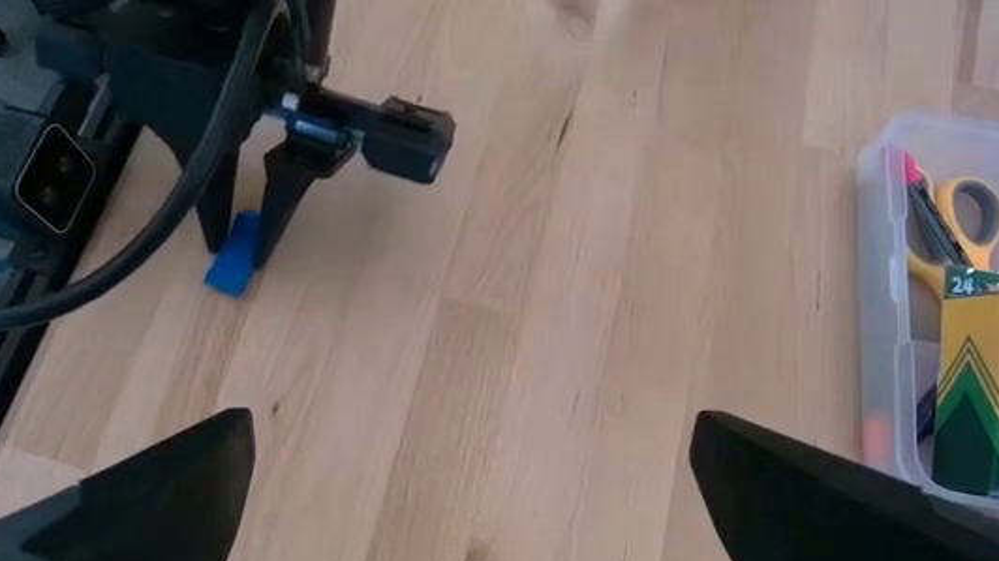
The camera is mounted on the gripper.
Q: In the camera image, which side of the yellow-handled scissors near <962, 211>, left or right, is the one farther from the gripper?
Options: left | right
A: right
Q: Which side should I shove the green-yellow crayon box near <977, 383> from, left or right, so it slides out of the frame across the more distant side edge?
Options: right | left
A: right
Q: If I rotate the picture 90 degrees clockwise, is the gripper below or above the yellow-handled scissors near <962, 211>?
Options: above | below
A: above
Q: Relative to the green-yellow crayon box near <977, 383>, is the camera's pointing error a rightward one?
Options: no | yes
A: no
